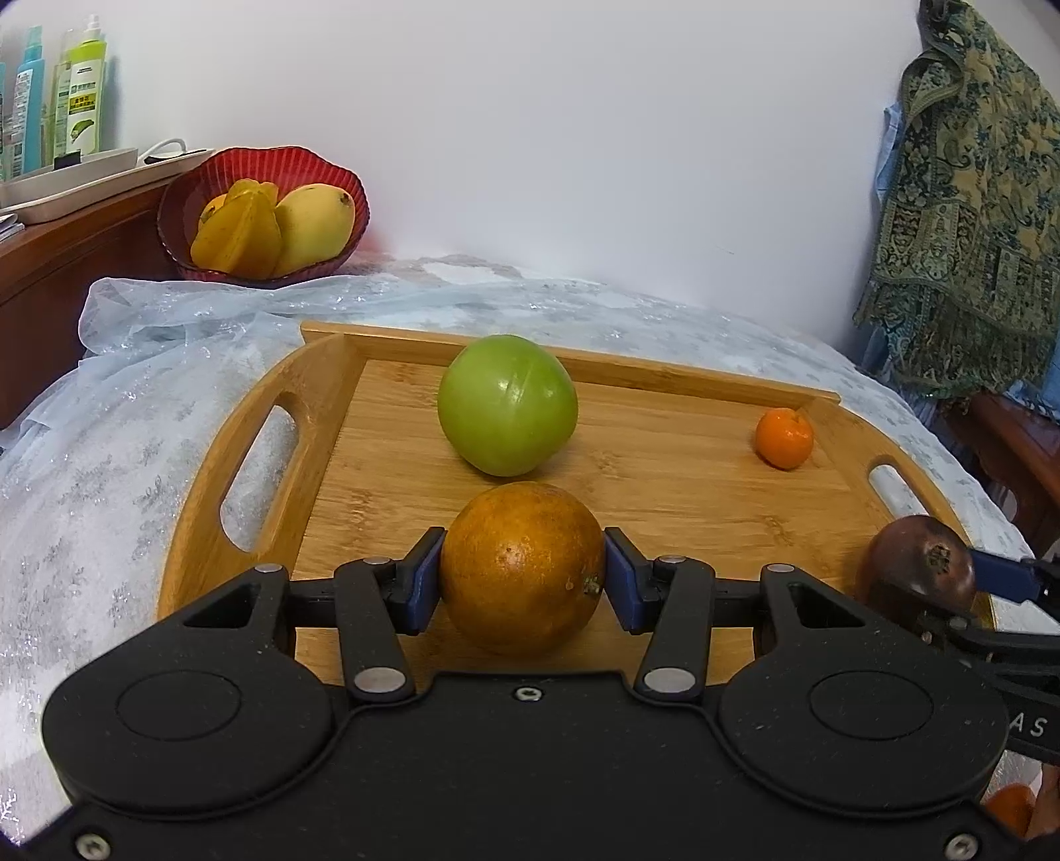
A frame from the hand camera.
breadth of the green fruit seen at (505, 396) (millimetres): 57
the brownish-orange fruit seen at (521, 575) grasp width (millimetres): 43
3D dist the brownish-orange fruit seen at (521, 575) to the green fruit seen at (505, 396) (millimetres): 92
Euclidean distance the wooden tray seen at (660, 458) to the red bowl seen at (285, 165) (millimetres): 500
